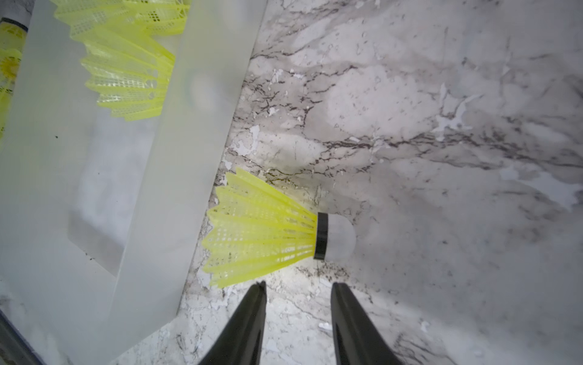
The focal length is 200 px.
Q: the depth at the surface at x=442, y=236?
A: 11.5 cm
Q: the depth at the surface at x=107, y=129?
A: 20.7 cm
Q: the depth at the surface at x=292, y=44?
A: 15.0 cm
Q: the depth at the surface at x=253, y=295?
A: 8.4 cm
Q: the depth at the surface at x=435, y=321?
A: 11.4 cm
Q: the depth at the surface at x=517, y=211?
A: 10.5 cm
